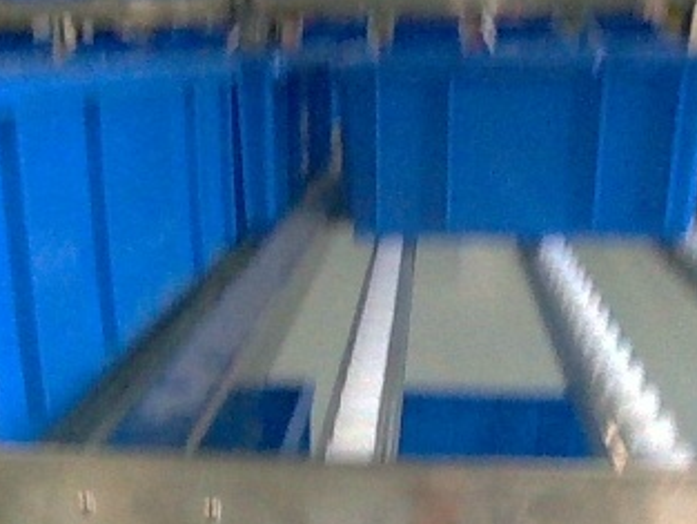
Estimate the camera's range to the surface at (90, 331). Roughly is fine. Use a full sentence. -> The distance from the camera to the surface at (90, 331) comes out to 19 in.
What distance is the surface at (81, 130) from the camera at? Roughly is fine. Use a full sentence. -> The camera is separated from the surface at (81, 130) by 18 in.
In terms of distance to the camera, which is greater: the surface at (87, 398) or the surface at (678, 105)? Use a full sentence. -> Comparing the surface at (87, 398) with the surface at (678, 105), the object at greater depth is the surface at (678, 105).
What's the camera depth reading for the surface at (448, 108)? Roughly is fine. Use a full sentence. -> The surface at (448, 108) appears at a camera distance of 32 in.
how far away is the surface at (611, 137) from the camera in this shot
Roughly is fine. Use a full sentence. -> The surface at (611, 137) appears at a camera distance of 32 in.
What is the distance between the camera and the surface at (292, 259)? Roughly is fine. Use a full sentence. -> In camera coordinates, the surface at (292, 259) has a depth of 28 in.
